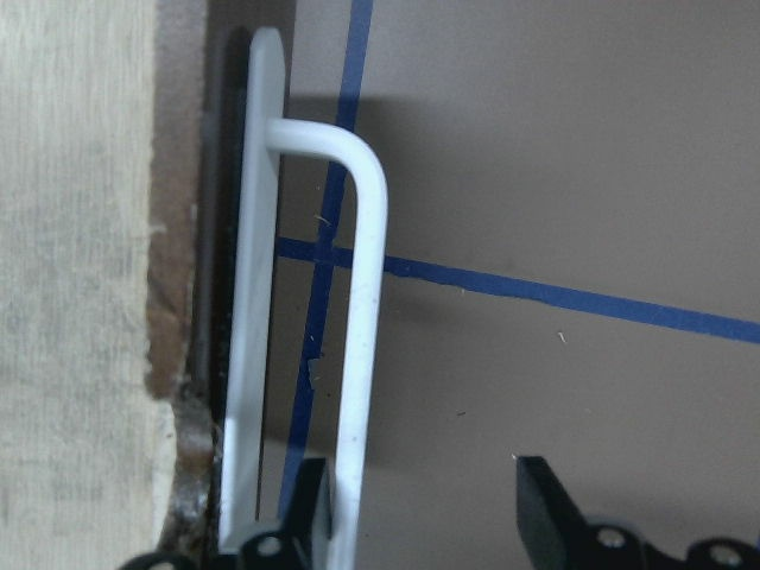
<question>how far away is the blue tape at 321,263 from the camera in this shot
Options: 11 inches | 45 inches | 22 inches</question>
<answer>11 inches</answer>
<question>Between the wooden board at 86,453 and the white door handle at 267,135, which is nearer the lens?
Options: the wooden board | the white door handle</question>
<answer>the white door handle</answer>
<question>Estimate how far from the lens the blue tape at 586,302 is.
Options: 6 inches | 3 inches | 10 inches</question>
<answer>10 inches</answer>
